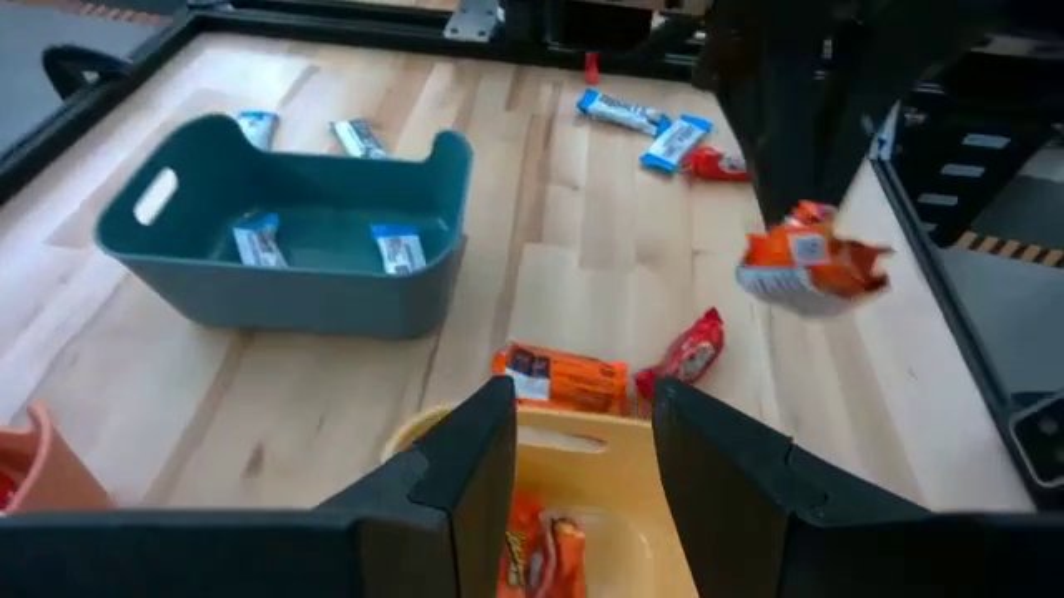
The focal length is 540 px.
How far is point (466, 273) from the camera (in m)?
0.40
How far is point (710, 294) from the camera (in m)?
0.40
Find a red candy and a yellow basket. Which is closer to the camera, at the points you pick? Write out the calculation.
Red candy: at (692, 351), depth ≈ 33.5 cm
Yellow basket: at (586, 454), depth ≈ 25.5 cm
Comparison: 25.5 < 33.5
Answer: yellow basket
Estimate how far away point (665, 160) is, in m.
0.48
